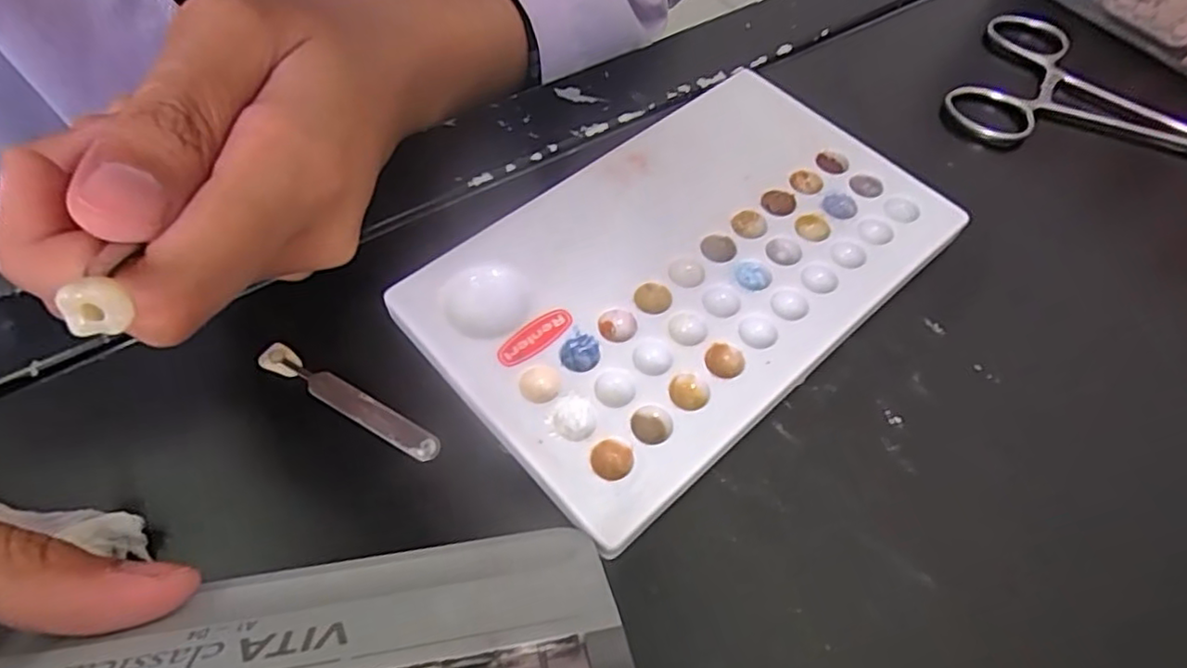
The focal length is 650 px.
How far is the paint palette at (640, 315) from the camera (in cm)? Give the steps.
Endpoints: (492, 434), (829, 119)
True size ≈ 13.7 cm
Size in the image = √((829 - 492)² + (434 - 119)²) = 461 px
Distance = focal length · true size / size in the image = 650 · 13.7 / 461 = 19.3 cm
